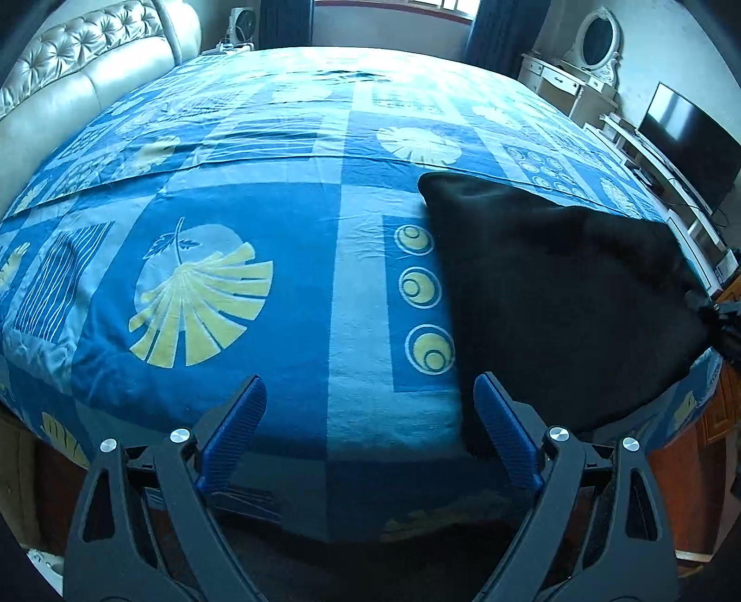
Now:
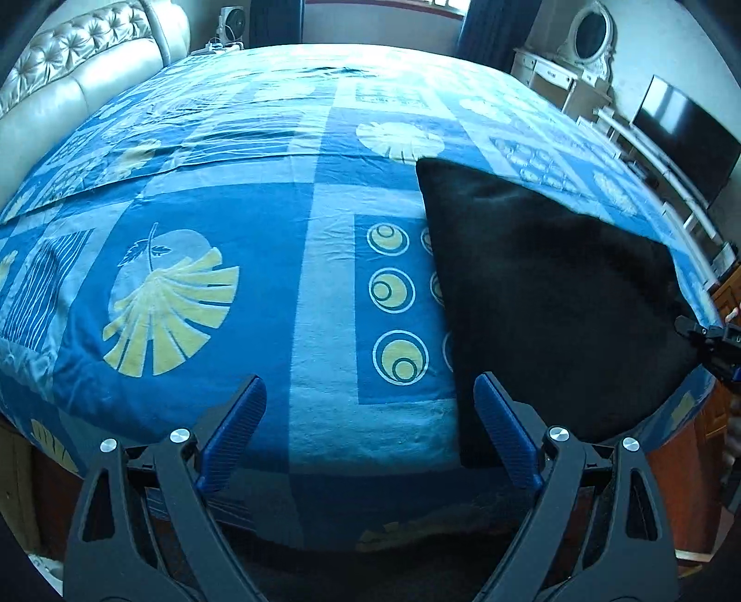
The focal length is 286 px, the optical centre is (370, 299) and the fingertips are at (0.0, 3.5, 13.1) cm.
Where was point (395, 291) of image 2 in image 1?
[424, 288]
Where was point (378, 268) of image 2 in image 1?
[407, 266]
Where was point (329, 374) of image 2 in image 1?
[365, 364]
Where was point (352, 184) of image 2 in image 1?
[378, 187]
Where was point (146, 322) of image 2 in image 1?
[177, 314]
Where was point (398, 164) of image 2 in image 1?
[419, 168]
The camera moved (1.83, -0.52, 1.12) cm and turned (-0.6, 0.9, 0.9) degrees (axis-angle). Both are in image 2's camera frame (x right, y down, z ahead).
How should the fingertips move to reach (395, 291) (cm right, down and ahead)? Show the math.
Same point in image 1: (424, 288)
Lens distortion: small
Corrected for the turn = (424, 288) rotated by (0.6, -0.9, -0.9) degrees = (419, 284)
Parallax in x = 419 - 395 = 24 px
Pixels from centre = 419 - 370 = 49 px
Depth = (focal length × move right - pixels from centre × move ahead) / parallax = (286 × 1.83 - 49 × 1.12) / 24 = (523.38 - 54.88) / 24 = 468.5 / 24 = 19.5 cm
Right of the camera = (x - centre x) × depth / focal length = (395 - 370) × 19.5 / 286 = 1.7 cm
Down from the camera = (y - centre y) × depth / focal length = (291 - 299) × 19.5 / 286 = -0.5 cm
Offset = (right, down, depth) - fingertips = (1.7, -0.5, 19.5) - (0.0, 3.5, 13.1) = (1.7, -4.0, 6.4) cm
If I closed now, would that point be between the fingertips? no
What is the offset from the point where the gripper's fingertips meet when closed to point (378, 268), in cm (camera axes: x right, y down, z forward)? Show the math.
Same point in image 1: (407, 266)
Lens distortion: small
Corrected for the turn = (407, 266) rotated by (0.6, -0.9, -0.9) degrees = (402, 262)
Parallax in x = 402 - 378 = 24 px
Pixels from centre = 402 - 370 = 32 px
Depth = (focal length × move right - pixels from centre × move ahead) / parallax = (286 × 1.83 - 32 × 1.12) / 24 = (523.38 - 35.84) / 24 = 487.54 / 24 = 20.3 cm
Right of the camera = (x - centre x) × depth / focal length = (378 - 370) × 20.3 / 286 = 0.6 cm
Down from the camera = (y - centre y) × depth / focal length = (268 - 299) × 20.3 / 286 = -2.2 cm
Offset = (right, down, depth) - fingertips = (0.6, -2.2, 20.3) - (0.0, 3.5, 13.1) = (0.6, -5.7, 7.2) cm
If I closed now, would that point be between the fingertips? no
